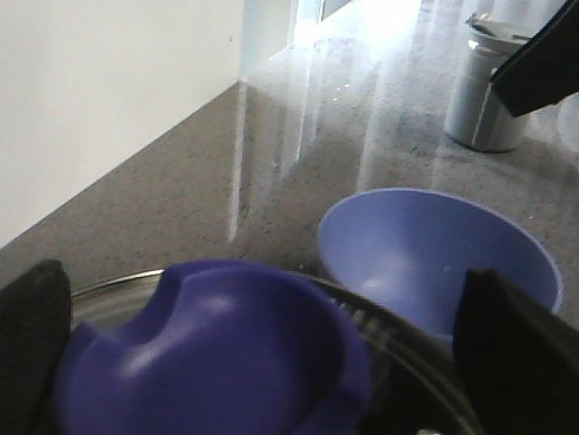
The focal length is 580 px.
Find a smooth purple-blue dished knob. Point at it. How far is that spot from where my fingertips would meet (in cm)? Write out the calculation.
Where the fingertips would meet: at (267, 305), depth ≈ 11.6 cm
Smooth purple-blue dished knob: at (238, 355), depth ≈ 12.4 cm
Ahead = object depth − fingertip depth = 12.4 − 11.6 = 0.8 cm
Right of the fingertips ≈ -0.6 cm
Down from the fingertips ≈ 1.3 cm
Total distance = √(ahead² + right² + down²) = √(0.8² + (-0.6)² + 1.3²) = 1.6 cm
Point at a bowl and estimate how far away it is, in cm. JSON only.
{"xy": [403, 246], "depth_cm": 42.8}
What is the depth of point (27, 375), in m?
0.09
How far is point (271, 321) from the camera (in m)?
0.13
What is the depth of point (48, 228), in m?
0.45
